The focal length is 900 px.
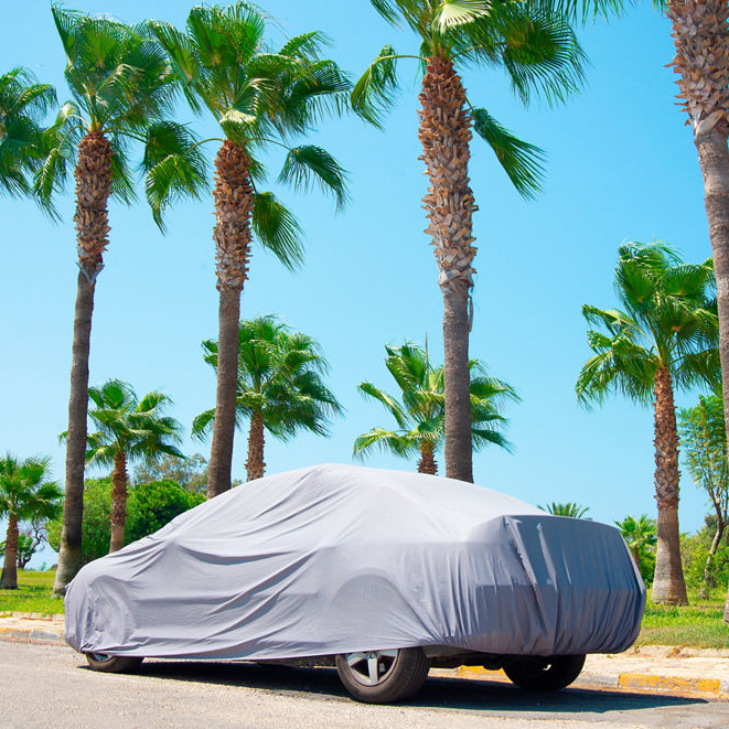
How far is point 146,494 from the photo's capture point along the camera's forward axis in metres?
46.4

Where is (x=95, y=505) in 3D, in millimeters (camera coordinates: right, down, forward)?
(-13293, 6972, 44309)

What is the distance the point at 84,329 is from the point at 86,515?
26482 millimetres

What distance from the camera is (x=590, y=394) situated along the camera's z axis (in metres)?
23.2

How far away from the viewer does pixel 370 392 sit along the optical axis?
30649 millimetres

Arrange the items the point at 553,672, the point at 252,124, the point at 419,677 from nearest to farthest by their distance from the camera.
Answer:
1. the point at 419,677
2. the point at 553,672
3. the point at 252,124

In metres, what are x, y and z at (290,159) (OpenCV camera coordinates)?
(-1.54, -4.27, 18.67)

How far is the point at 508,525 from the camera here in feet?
20.2

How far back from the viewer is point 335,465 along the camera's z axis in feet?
24.3

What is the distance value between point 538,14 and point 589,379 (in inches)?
431

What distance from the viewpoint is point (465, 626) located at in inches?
230

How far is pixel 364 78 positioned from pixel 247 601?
10817mm

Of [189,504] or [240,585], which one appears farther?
[189,504]

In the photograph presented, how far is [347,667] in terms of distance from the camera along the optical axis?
6304mm

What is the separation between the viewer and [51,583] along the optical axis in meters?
40.2

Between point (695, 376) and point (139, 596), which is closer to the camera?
point (139, 596)

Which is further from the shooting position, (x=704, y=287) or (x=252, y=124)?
(x=704, y=287)

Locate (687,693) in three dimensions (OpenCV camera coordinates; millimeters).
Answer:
(2794, 2842, 7808)

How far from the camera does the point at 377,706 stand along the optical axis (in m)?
6.08

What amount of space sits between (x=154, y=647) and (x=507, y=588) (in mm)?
3119

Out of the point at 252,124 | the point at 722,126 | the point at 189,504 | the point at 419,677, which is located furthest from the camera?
the point at 189,504

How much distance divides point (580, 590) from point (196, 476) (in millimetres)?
71909

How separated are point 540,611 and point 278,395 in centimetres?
2367
